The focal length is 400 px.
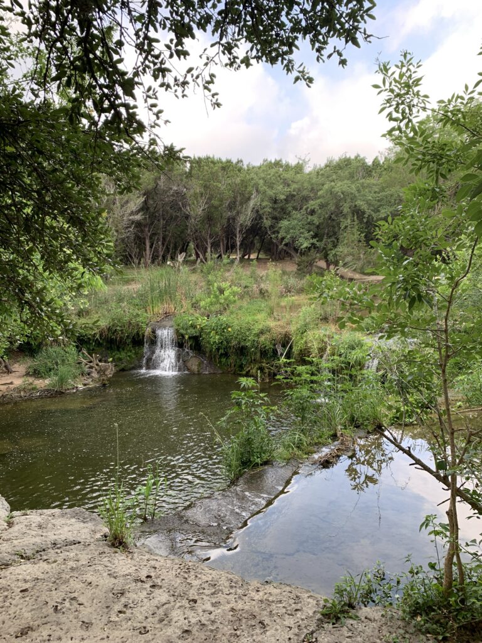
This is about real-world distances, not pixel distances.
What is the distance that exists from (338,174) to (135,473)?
84.2 ft

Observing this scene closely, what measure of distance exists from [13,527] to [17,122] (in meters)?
3.62

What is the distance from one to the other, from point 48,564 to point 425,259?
3.43 metres

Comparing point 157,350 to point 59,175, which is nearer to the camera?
point 59,175

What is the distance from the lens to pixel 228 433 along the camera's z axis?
765cm

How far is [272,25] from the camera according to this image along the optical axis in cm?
266

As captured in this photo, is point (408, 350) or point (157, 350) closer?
point (408, 350)

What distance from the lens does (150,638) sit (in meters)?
2.32

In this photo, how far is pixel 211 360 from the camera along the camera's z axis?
1375 centimetres

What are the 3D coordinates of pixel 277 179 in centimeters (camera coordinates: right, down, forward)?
(257, -994, 2831)

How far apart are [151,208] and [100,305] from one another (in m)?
13.1

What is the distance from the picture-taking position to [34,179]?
2.78 m

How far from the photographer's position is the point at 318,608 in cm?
262

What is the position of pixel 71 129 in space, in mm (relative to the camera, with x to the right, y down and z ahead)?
(-1064, -1207, 2547)

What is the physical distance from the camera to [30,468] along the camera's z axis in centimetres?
662

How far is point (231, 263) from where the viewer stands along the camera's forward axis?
1057 inches

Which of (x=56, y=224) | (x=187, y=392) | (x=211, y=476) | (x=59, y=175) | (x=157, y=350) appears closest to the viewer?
(x=59, y=175)

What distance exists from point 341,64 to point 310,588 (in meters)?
3.82

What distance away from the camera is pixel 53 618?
2.45 m

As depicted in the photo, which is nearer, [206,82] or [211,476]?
[206,82]

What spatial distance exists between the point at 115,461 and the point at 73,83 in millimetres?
5951

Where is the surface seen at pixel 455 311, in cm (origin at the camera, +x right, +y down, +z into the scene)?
(209, -9, 393)

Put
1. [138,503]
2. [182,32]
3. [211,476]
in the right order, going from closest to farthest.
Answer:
[182,32], [138,503], [211,476]
